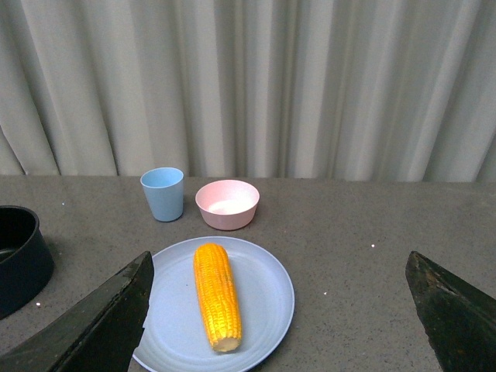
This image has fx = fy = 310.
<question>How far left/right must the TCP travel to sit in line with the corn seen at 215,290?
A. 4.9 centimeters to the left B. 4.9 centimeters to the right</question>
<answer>A.</answer>
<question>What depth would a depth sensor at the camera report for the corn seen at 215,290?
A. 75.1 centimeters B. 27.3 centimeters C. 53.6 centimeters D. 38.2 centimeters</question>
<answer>D.</answer>
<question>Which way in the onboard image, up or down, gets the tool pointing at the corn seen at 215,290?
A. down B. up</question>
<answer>A.</answer>
